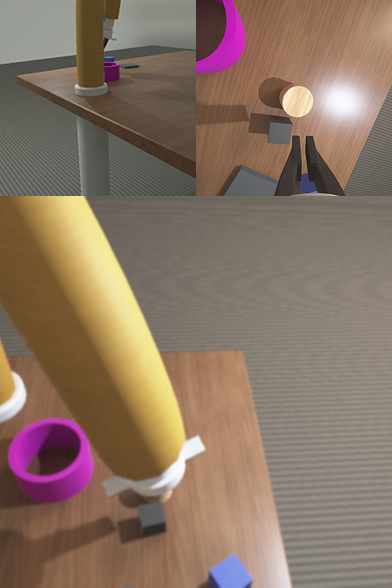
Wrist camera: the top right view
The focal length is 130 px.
### Distance of the spot at pixel (306,107) relative to the cylinder at (296,100) (mm)?
approximately 14 mm

### Report the depth value at the block at (279,130). Answer in mm.
approximately 154 mm

### What distance separates the cylinder at (296,100) from the camera (mm)?
approximately 148 mm

### What distance is there between the spot at pixel (278,121) and the block at (279,130) (mm)?
approximately 11 mm

### Along the viewing direction, how far away is the tile at (251,184) (mm)?
approximately 178 mm

### Okay, the spot at pixel (324,129) versus the spot at pixel (278,121): which one's closer to the camera?
the spot at pixel (278,121)

### How far is the spot at pixel (324,129) to the spot at pixel (372,72) (mm)?
approximately 112 mm

### What's the range from the camera to the spot at pixel (298,183) (mm)?
approximately 204 mm

